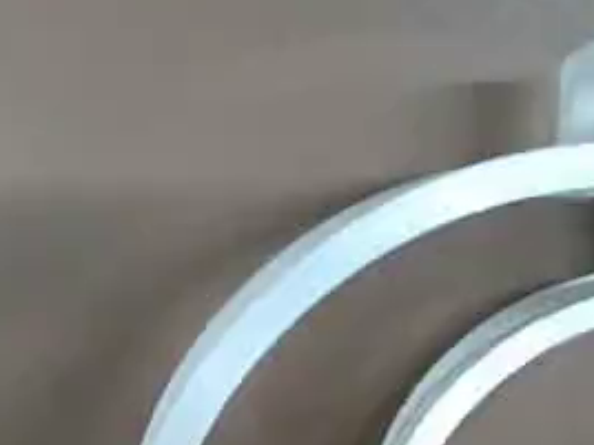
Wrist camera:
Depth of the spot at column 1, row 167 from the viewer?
18.0 centimeters.
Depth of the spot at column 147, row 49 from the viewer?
18.0 centimeters.
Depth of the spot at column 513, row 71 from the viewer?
17.9 centimeters.
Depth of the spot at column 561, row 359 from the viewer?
18.1 centimeters.
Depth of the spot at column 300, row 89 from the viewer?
18.0 centimeters.
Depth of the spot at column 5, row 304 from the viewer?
18.2 centimeters.
